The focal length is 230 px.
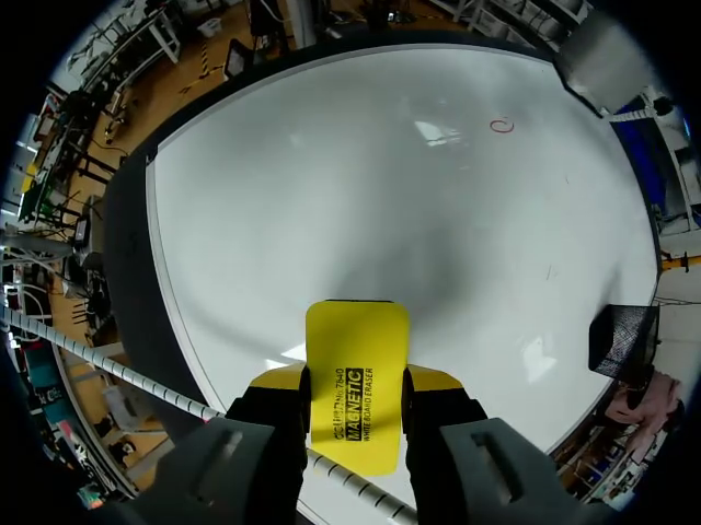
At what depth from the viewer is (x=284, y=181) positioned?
0.171 m

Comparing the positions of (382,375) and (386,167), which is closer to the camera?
(382,375)

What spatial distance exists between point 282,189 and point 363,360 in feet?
0.460

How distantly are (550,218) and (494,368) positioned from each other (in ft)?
0.525

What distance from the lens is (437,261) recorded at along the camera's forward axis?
0.549ft

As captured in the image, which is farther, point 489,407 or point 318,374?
point 489,407

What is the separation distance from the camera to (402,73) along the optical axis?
180mm

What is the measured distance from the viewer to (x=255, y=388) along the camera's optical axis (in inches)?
2.88

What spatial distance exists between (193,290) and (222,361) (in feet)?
0.218

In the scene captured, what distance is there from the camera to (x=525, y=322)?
0.164 meters

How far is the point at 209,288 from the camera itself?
16.4 centimetres

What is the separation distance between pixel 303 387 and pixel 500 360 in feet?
0.555

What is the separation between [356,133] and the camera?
0.174m

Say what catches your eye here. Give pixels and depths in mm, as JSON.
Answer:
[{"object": "yellow rectangular eraser", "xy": [355, 350], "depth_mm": 101}]

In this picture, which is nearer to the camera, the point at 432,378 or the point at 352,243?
the point at 432,378

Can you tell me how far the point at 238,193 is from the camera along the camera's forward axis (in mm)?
170

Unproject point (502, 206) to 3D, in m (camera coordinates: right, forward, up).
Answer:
(0.130, 0.171, 0.055)

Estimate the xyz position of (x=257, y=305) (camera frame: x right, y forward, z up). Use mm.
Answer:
(-75, 164, -29)
